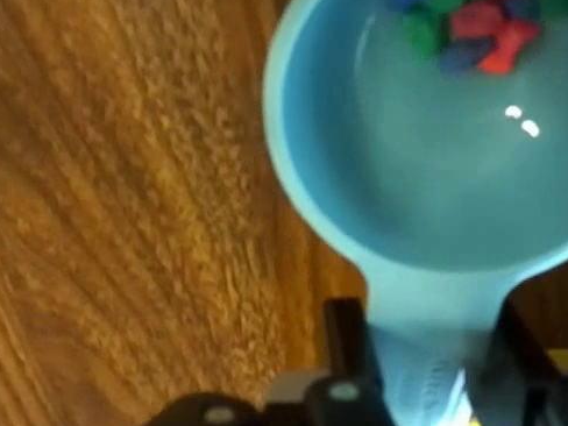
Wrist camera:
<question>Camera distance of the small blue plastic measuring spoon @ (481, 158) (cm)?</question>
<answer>16.4 cm</answer>
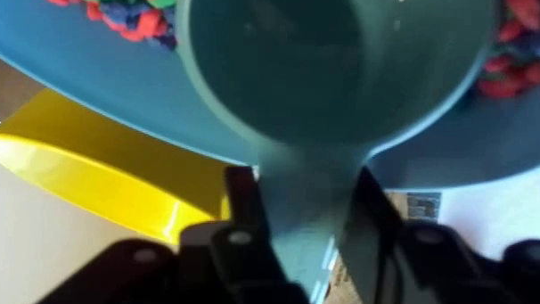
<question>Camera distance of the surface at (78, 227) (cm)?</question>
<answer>201.0 cm</answer>
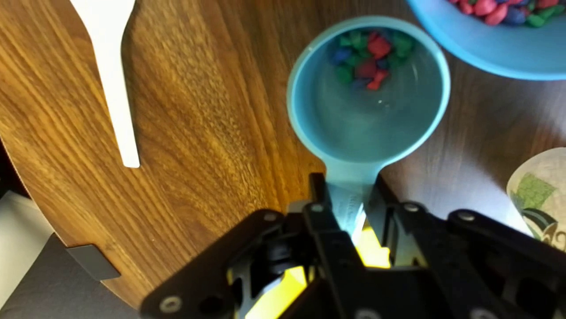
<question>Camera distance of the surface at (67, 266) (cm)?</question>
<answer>125.1 cm</answer>
